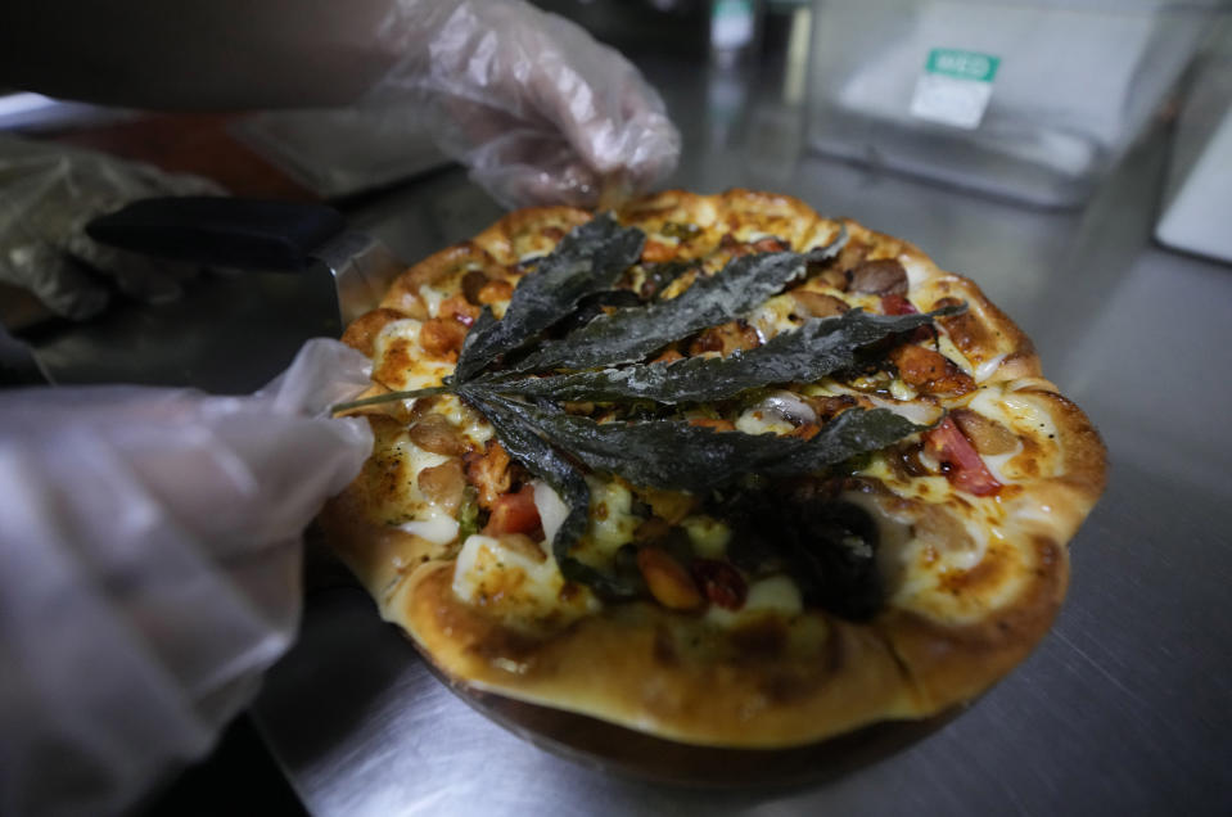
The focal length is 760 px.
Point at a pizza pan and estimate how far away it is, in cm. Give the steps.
Pixel: (686, 755)
Edge pixels: (428, 667), (960, 713)
Size in pixels = sqrt((960 - 428)^2 + (713 - 667)^2) = 534 px
Real size: about 14.8 cm
Depth = focal length * real size / size in pixels = 760 * 14.8 / 534 = 21.1 cm
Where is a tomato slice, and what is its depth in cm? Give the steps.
Pixel: (960, 460)
Edge pixels: (934, 428), (991, 495)
Size in pixels = sqrt((991 - 934)^2 + (495 - 428)^2) = 88 px
Real size: about 2.9 cm
Depth = focal length * real size / size in pixels = 760 * 2.9 / 88 = 25.0 cm
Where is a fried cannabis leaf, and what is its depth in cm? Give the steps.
Pixel: (623, 374)
Edge pixels: (335, 410), (957, 307)
Size in pixels = sqrt((957 - 335)^2 + (410 - 307)^2) = 630 px
Real size: about 21.4 cm
Depth = focal length * real size / size in pixels = 760 * 21.4 / 630 = 25.8 cm
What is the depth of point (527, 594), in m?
0.222
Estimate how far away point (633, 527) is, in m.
0.237
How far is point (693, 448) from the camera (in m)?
0.227
